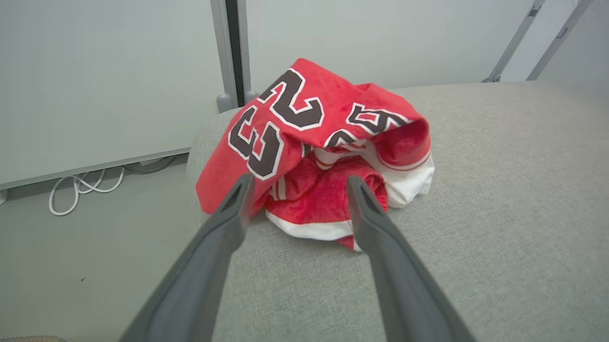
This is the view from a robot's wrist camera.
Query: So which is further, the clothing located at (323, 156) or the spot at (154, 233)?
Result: I'd go with the spot at (154, 233).
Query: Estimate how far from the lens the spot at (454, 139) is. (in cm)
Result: Estimated at 33.4 cm.
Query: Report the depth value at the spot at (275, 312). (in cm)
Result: 18.0 cm or so.
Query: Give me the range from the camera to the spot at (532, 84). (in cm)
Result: Roughly 54.7 cm.
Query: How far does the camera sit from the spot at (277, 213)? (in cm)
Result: Maybe 20.8 cm.
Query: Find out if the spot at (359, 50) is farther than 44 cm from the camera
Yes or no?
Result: Yes.
